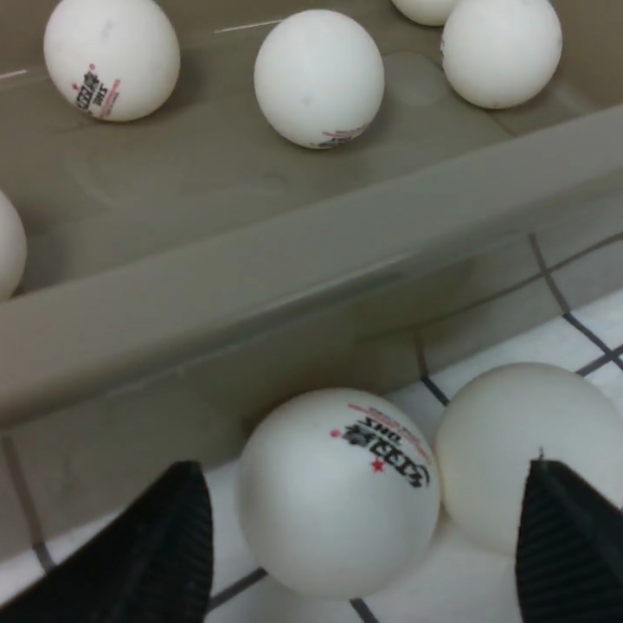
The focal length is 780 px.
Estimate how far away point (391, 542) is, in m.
0.133
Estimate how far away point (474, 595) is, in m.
0.162
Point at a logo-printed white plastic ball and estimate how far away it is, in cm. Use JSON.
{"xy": [111, 41], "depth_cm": 22.9}
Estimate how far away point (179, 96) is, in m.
0.265
